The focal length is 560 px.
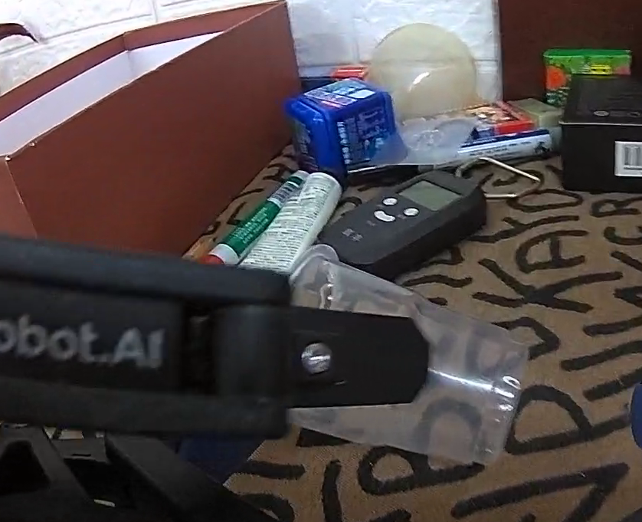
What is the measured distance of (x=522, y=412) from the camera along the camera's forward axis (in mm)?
193

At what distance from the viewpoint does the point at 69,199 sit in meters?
0.25

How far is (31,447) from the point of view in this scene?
0.08m

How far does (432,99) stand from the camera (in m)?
0.41

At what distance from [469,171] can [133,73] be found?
0.34 metres

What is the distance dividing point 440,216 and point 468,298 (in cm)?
4.9

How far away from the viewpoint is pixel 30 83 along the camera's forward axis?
1.336 feet

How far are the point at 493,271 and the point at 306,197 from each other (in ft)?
0.40

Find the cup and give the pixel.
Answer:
(469, 385)

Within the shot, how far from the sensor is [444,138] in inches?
13.40

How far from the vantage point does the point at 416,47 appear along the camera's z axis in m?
0.42

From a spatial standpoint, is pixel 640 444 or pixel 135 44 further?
pixel 135 44

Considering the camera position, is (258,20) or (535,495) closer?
(535,495)

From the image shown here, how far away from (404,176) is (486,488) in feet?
0.70

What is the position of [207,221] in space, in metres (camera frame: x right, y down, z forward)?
(-0.072, -0.024, 0.356)

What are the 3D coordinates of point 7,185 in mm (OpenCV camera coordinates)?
(-140, -30, 222)

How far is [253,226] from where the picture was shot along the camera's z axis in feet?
1.05

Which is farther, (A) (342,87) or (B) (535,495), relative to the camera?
(A) (342,87)
